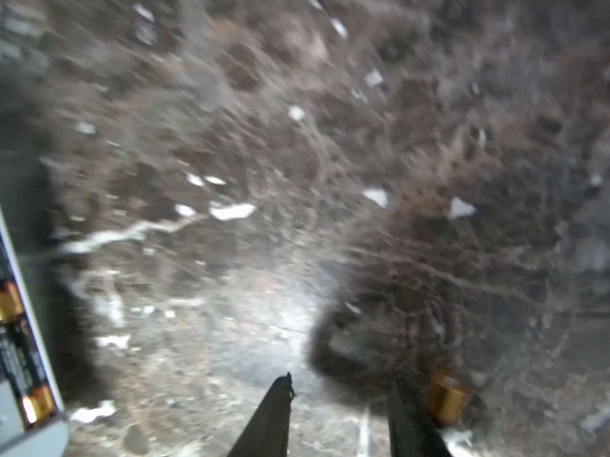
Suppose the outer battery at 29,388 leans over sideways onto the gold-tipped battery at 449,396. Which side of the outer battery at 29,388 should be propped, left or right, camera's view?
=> Right
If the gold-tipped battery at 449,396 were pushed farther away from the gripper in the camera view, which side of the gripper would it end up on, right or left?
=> Right
